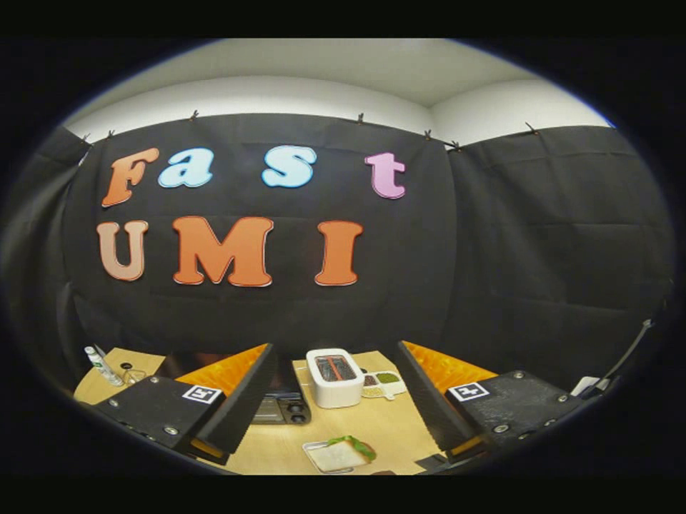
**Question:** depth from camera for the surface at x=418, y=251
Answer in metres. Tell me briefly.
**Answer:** From the viewpoint of this photo, the surface at x=418, y=251 is 0.929 m away.

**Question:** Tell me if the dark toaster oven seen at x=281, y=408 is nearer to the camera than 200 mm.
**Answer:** no

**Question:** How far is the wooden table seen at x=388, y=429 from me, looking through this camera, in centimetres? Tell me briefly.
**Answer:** The camera sees the wooden table seen at x=388, y=429 at a depth of 43.1 cm.

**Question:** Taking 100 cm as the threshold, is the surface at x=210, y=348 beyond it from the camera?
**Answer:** no

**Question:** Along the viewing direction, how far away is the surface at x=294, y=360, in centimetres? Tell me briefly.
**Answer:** In camera coordinates, the surface at x=294, y=360 has a depth of 75.6 cm.

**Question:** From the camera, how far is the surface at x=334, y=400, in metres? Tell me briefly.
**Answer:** Measured from the camera, the surface at x=334, y=400 is 0.486 m away.

